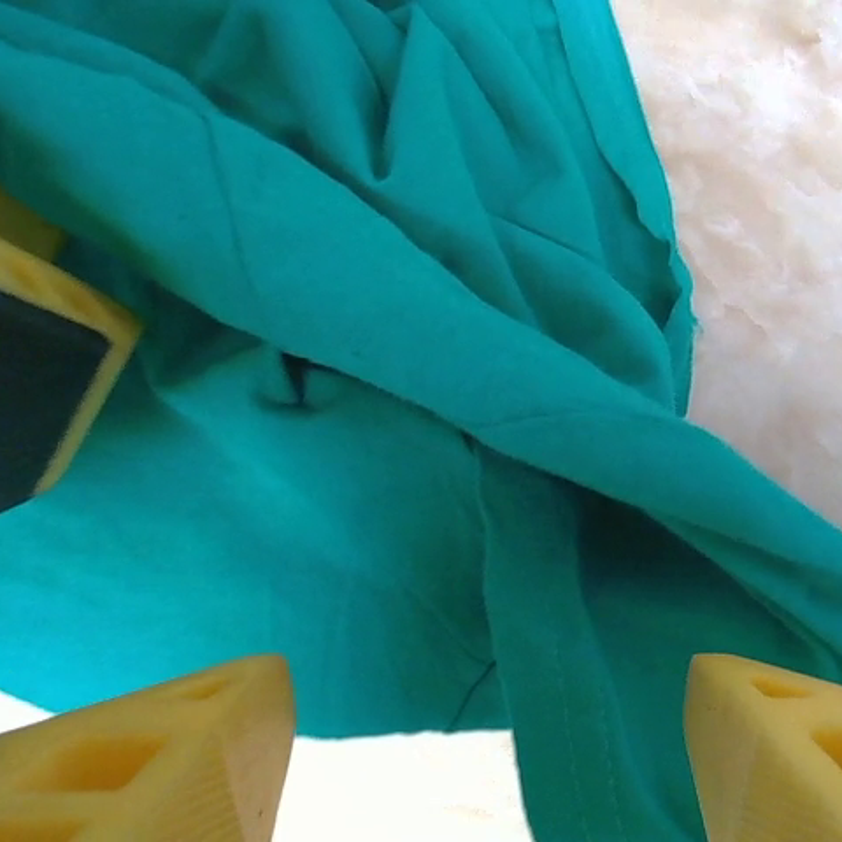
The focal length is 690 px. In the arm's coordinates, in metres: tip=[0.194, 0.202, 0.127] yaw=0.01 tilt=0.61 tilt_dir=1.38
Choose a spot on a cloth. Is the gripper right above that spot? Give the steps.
Cloth: pixel (393, 455)
Going straight down, the gripper lands at: (453, 634)
Offset right in the image ≈ -0.013 m
Offset up in the image ≈ 0.037 m
Image right, in the arm's axes = (cos(yaw), sin(yaw)) = (cos(0.01), sin(0.01)) = (1.000, 0.010)
Image up, in the arm's axes = (-sin(yaw), cos(yaw)) = (-0.010, 1.000)
Move = offset right × image right + offset up × image up = -0.013 × (1.000, 0.010) + 0.037 × (-0.010, 1.000) = (-0.013, 0.037) m
New position = tip + move = (0.194, 0.202) + (-0.013, 0.037) = (0.181, 0.239) m
Distance to move = √((-0.013)² + 0.037²) = 0.039 m
Lined up (within 0.02 m)? 0.039 ≥ 0.02, so no
